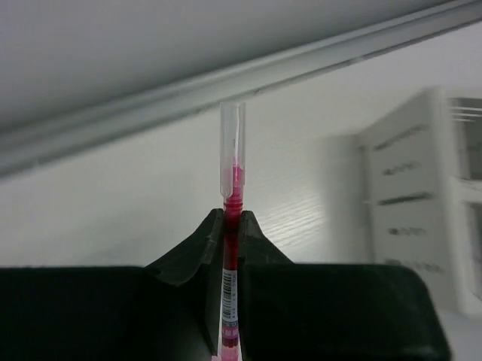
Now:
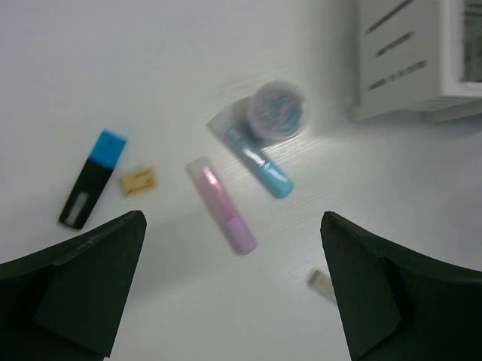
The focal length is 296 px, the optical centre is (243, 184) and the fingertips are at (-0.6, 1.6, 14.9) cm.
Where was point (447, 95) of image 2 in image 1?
[469, 313]
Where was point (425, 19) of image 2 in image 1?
[436, 224]
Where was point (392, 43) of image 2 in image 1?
[405, 228]
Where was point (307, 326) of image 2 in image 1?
out of view
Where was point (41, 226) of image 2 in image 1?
out of view
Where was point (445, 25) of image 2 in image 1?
[458, 241]
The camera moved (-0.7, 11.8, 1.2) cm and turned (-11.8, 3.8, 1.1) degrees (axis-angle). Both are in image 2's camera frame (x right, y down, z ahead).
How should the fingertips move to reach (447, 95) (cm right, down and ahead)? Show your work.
Match in image 1: (469, 313)
Lens distortion: small
Without the rotation = (469, 313) rotated by (11.8, -3.8, -1.1) degrees = (429, 238)
Parallax in y = 238 - 95 = 143 px
Pixels from centre = 238 - 184 = 54 px
Depth = (focal length * move down - pixels from centre * move ahead) / parallax = (296 * 11.8 - 54 * 1.2) / 143 = (3492.8 - 64.8) / 143 = 3428 / 143 = 24.0 cm
Right of the camera ≈ 16.9 cm
Down from the camera ≈ -7.4 cm
From the fingertips = (right, down, depth) - fingertips = (16.9, -7.4, 24.0) - (-0.6, 1.6, 14.9) = (17.5, -9.0, 9.1) cm
Between the fingers? no
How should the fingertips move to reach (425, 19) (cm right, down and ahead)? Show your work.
Match in image 1: (436, 224)
Lens distortion: small
Without the rotation = (436, 224) rotated by (11.8, -3.8, -1.1) degrees = (408, 159)
Parallax in y = 159 - 19 = 140 px
Pixels from centre = 159 - 184 = -25 px
Depth = (focal length * move down - pixels from centre * move ahead) / parallax = (296 * 11.8 - (-25) * 1.2) / 140 = (3492.8 - (-30)) / 140 = 3522.8 / 140 = 25.2 cm
Right of the camera ≈ 15.8 cm
Down from the camera ≈ -14.3 cm
From the fingertips = (right, down, depth) - fingertips = (15.8, -14.3, 25.2) - (-0.6, 1.6, 14.9) = (16.4, -15.9, 10.3) cm
Between the fingers? no
